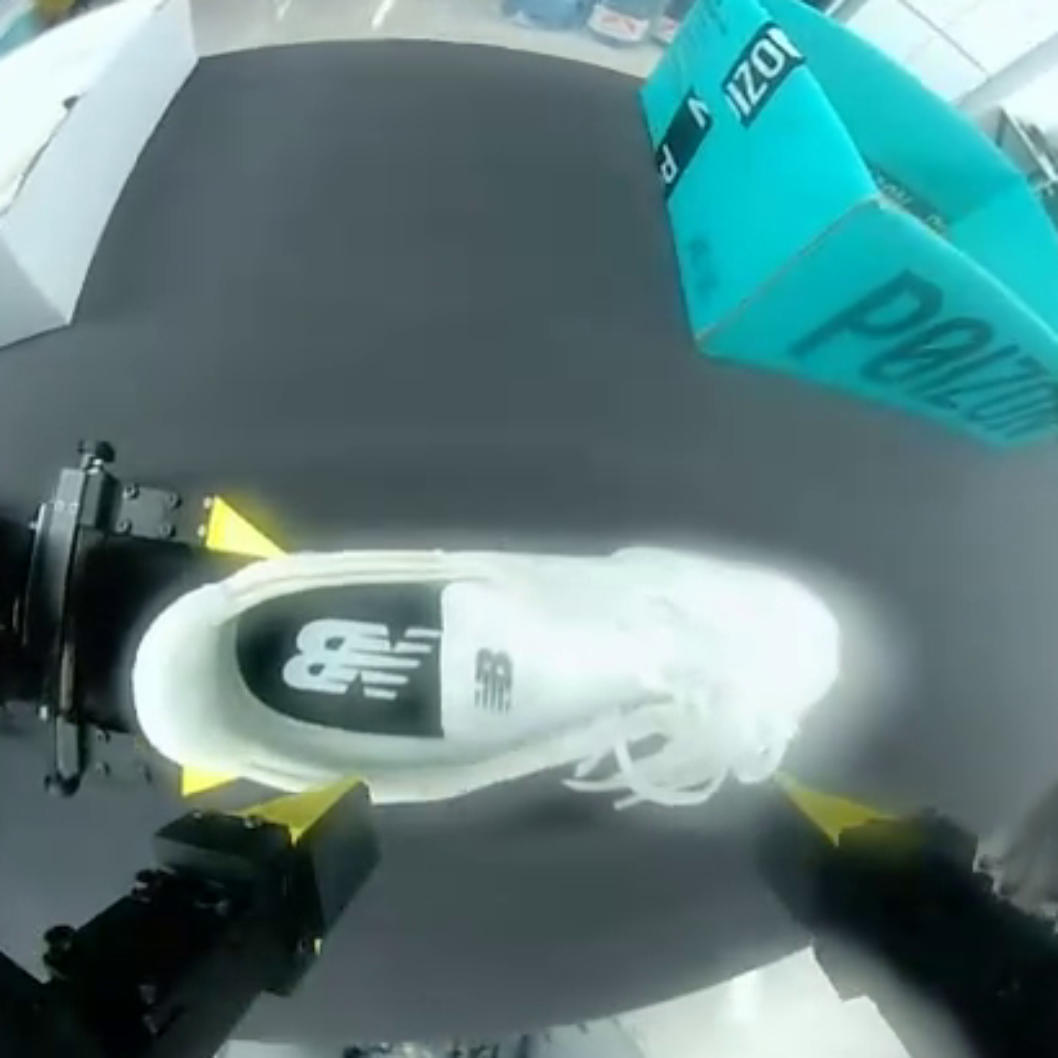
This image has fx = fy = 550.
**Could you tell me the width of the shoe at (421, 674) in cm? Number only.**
7.7

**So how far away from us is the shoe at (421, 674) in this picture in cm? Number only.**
19.9

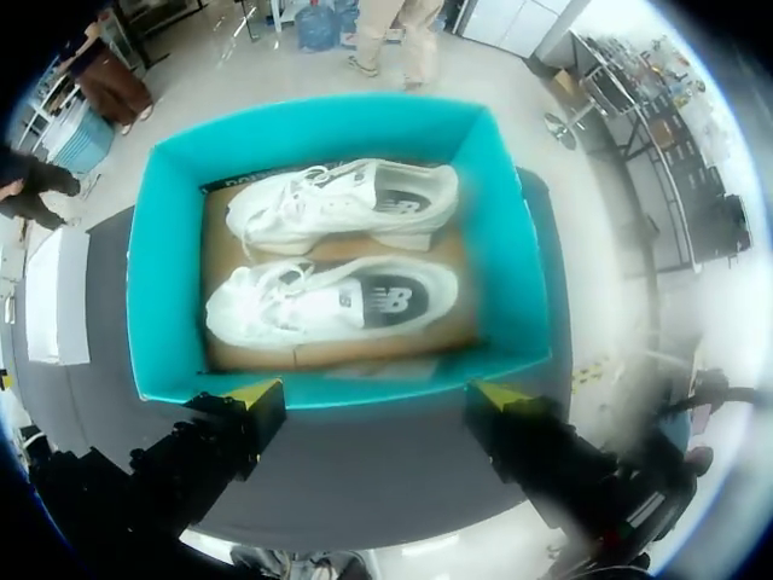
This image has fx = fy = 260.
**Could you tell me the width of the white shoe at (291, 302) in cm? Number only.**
6.9

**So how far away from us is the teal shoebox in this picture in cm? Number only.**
26.4

